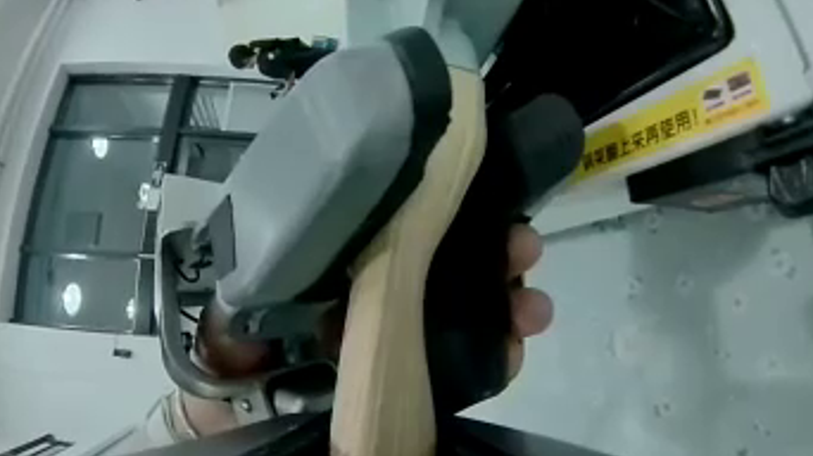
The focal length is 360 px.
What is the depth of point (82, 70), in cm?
301.2
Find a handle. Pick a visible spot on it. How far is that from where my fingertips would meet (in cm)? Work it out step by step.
Where the fingertips would meet: at (369, 406), depth ≈ 10.7 cm
Handle: at (395, 350), depth ≈ 8.3 cm
Forward = object depth − fingertip depth = 8.3 − 10.7 = -2.4 cm
Right of the fingertips ≈ 0.8 cm
Down from the fingertips ≈ -2.6 cm
Straight-line distance = √(forward² + right² + down²) = √((-2.4)² + 0.8² + (-2.6)²) = 3.6 cm
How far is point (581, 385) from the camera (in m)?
0.209
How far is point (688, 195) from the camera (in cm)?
9.4
